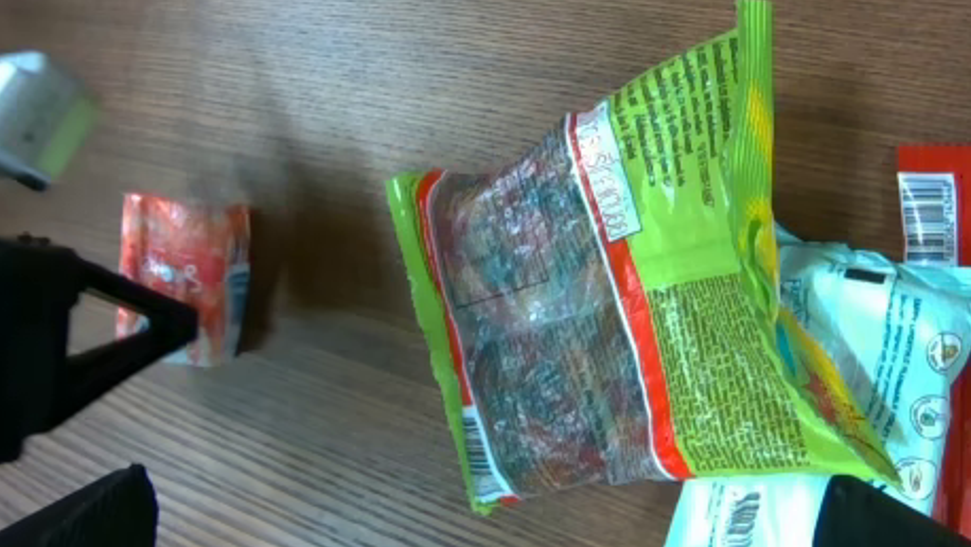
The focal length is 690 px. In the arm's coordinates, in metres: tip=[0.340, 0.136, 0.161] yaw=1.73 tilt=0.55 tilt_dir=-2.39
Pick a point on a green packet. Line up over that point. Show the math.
Green packet: at (630, 372)
Going straight down, the gripper lands at: (623, 373)
Error right in the picture ≈ 0.002 m
Error up in the picture ≈ 0.000 m
Picture right, in the arm's axes = (cos(yaw), sin(yaw)) = (cos(1.73), sin(1.73)) = (-0.159, 0.987)
Picture up, in the arm's axes = (-sin(yaw), cos(yaw)) = (-0.987, -0.159)
Move = error right × picture right + error up × picture up = 0.002 × (-0.159, 0.987) + 0.000 × (-0.987, -0.159) = (0.000, 0.002) m
Target = tip + move = (0.340, 0.136) + (0.000, 0.002) = (0.340, 0.138) m
Length of the move = √(0.000² + 0.002²) = 0.002 m
Already lined up (within 0.02 m)? 0.002 < 0.02, so yes
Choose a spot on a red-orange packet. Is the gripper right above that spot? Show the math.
Red-orange packet: at (955, 179)
Going straight down, the gripper lands at: (623, 373)
Error right in the picture ≈ 0.101 m
Error up in the picture ≈ 0.063 m
Picture right, in the arm's axes = (cos(yaw), sin(yaw)) = (cos(1.73), sin(1.73)) = (-0.159, 0.987)
Picture up, in the arm's axes = (-sin(yaw), cos(yaw)) = (-0.987, -0.159)
Move = error right × picture right + error up × picture up = 0.101 × (-0.159, 0.987) + 0.063 × (-0.987, -0.159) = (-0.078, 0.090) m
Target = tip + move = (0.340, 0.136) + (-0.078, 0.090) = (0.262, 0.226) m
Length of the move = √((-0.078)² + 0.090²) = 0.119 m
Lined up (within 0.02 m)? 0.119 ≥ 0.02, so no
